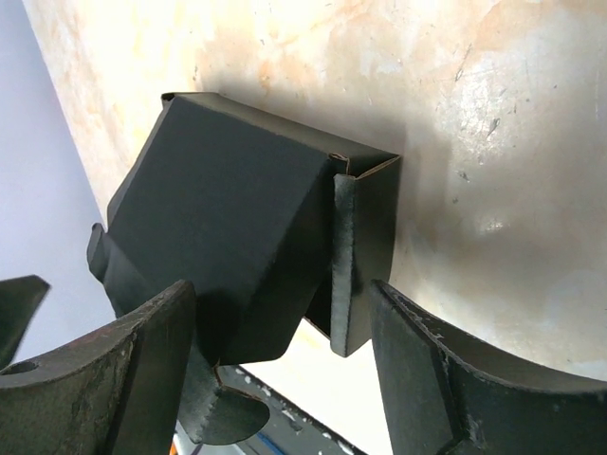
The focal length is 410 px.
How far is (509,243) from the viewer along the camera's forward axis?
0.120 meters

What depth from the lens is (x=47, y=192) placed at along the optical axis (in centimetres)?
66.5

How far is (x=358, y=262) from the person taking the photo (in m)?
0.147

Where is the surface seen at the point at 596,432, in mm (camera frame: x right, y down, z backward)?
(32, 23, -45)

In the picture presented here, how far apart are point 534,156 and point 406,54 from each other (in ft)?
0.160

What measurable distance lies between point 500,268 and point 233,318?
0.087 metres

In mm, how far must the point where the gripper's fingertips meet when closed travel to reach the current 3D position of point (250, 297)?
15

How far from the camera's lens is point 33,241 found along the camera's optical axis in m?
0.658

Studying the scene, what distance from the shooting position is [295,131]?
0.162 m

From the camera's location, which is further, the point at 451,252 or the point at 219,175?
the point at 219,175

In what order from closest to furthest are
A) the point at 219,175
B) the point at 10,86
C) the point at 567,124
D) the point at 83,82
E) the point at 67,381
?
the point at 67,381, the point at 567,124, the point at 219,175, the point at 83,82, the point at 10,86

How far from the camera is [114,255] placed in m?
0.198

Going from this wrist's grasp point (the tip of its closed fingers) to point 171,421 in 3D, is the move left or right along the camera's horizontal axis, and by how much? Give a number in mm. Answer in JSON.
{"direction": "left", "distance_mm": 30}

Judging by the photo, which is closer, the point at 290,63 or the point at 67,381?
the point at 67,381

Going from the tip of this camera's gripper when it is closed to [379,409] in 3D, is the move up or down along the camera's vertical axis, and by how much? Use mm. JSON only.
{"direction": "down", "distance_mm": 71}

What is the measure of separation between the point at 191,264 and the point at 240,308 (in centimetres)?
3.4

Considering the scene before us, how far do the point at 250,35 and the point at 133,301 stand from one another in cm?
13.1

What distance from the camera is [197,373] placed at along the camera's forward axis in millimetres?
140

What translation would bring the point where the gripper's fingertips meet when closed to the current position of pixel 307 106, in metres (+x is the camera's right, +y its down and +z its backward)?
(0.009, -0.072, -0.022)

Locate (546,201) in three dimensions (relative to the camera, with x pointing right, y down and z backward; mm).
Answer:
(64, -7, -108)

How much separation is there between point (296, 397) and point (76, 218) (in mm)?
578

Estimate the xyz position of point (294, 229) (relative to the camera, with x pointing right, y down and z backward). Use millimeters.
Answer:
(-3, 1, -137)

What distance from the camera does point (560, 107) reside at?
3.88 inches

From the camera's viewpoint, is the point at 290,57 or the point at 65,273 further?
the point at 65,273

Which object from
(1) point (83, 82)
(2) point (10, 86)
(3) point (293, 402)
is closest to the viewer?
(3) point (293, 402)

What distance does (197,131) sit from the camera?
186mm

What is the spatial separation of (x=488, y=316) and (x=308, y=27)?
0.122 meters
